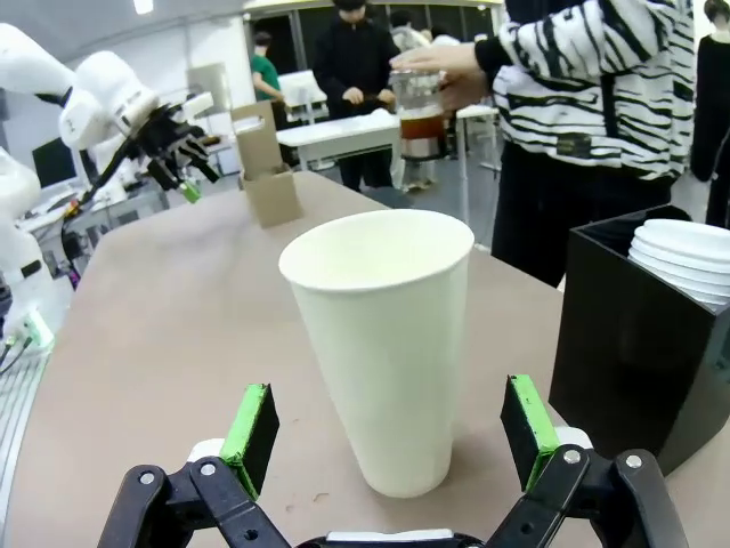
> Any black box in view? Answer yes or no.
Yes.
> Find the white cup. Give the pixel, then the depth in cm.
(383,331), 16.6 cm
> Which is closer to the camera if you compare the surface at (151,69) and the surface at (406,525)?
surface at (406,525)
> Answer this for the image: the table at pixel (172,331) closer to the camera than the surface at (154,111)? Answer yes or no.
Yes.
